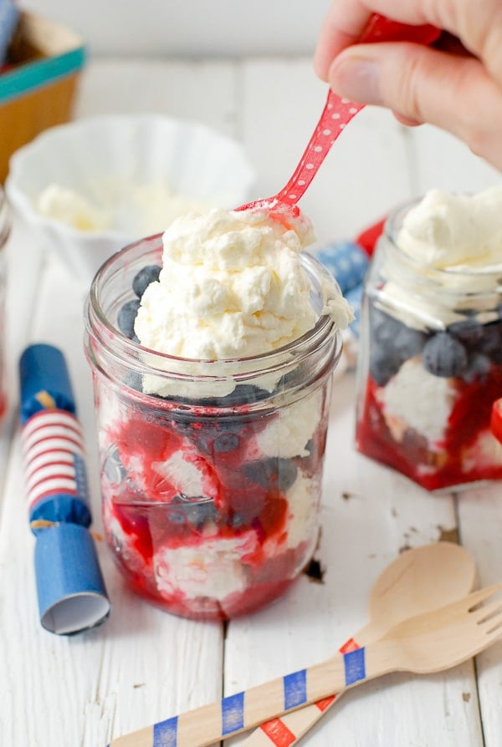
Find the distance between the red polka dot spoon located at (335, 120) and the white paper bowl located at (124, 180).
24.6 cm
Say the depth of the dessert in jar located at (213, 407).
40.8 cm
Distance to the point at (334, 203) exceeds distance to the red polka dot spoon located at (335, 120) by how much?
22.8 cm
What is the distance between the camera and the whipped cream located at (230, 287)?
40.3 cm
does the white paper bowl located at (124, 180) exceed 30 cm in distance from the camera
yes
Which is farther out, the point at (141, 224) or the point at (496, 210)?
the point at (141, 224)
